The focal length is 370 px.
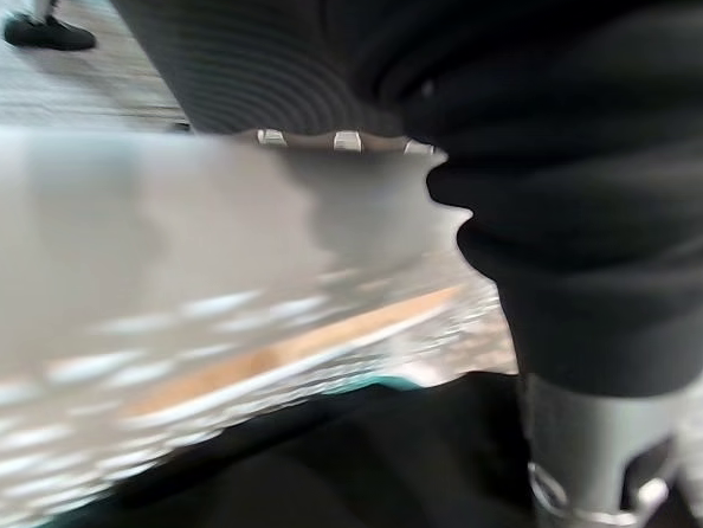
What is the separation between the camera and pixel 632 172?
0.045 metres

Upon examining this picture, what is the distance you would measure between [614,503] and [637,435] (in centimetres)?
2.3

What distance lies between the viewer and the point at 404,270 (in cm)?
11.6

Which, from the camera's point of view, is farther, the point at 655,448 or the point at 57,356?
the point at 655,448

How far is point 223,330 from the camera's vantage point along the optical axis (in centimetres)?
6.2

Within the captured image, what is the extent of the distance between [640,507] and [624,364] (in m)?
0.052

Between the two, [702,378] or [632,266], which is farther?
[702,378]

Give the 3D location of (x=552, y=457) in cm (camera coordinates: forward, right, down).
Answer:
(7.4, 4.1, 4.0)

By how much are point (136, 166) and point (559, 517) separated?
108 mm

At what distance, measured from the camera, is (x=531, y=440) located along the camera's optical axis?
7.8 cm

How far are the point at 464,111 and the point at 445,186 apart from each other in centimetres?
1.8

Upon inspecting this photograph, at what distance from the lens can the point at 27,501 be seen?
0.098m

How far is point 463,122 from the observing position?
5.5cm

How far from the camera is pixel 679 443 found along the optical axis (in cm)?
8.7

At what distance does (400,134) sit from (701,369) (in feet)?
0.235

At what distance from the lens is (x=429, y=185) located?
3.08 inches

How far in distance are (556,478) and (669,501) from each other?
0.328ft

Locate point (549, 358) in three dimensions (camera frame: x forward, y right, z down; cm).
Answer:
(6.2, 3.4, 1.6)

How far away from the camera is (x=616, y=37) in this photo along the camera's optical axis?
0.040 m

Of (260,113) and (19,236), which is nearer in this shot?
(19,236)

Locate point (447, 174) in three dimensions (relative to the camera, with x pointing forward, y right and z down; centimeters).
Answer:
(6.8, 1.8, -1.6)
